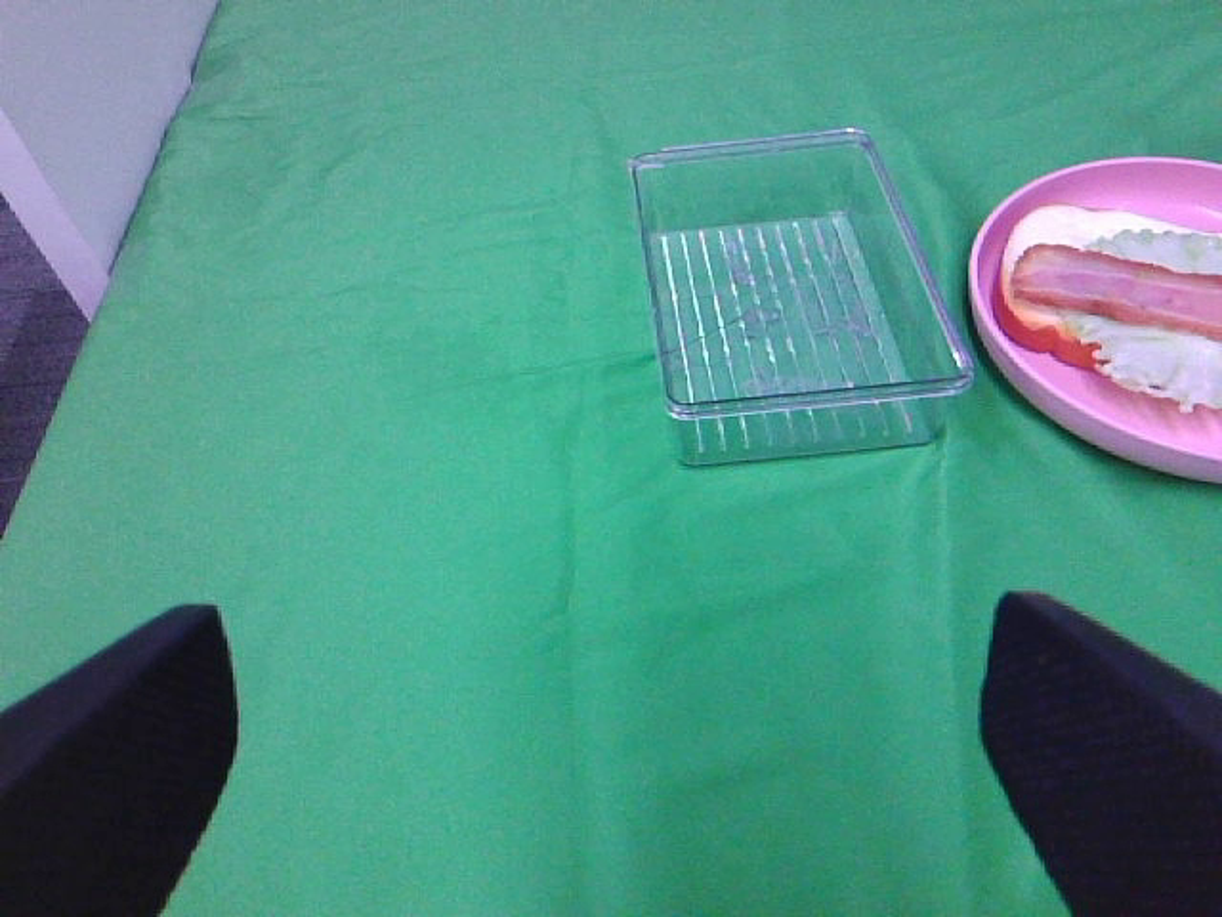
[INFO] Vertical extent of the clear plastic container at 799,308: 48 millimeters
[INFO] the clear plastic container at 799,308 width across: 141 millimeters
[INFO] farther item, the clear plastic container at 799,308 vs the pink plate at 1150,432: The clear plastic container
